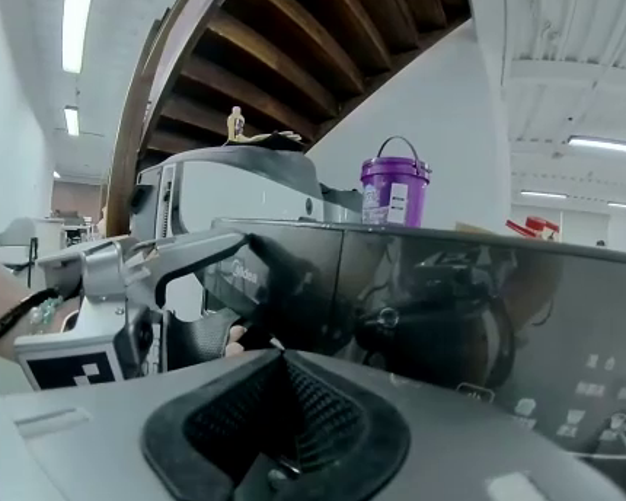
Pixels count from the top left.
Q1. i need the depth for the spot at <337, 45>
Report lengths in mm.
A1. It's roughly 1093 mm from the lens.

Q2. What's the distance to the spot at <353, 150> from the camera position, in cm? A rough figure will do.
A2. That's 159 cm.

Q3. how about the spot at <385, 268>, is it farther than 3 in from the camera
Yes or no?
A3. Yes.

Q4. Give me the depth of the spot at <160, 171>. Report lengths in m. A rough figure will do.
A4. The depth is 0.56 m.

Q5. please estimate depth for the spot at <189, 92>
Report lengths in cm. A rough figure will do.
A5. I'd say 101 cm.

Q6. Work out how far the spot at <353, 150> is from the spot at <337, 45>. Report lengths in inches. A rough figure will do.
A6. That's roughly 29 in.

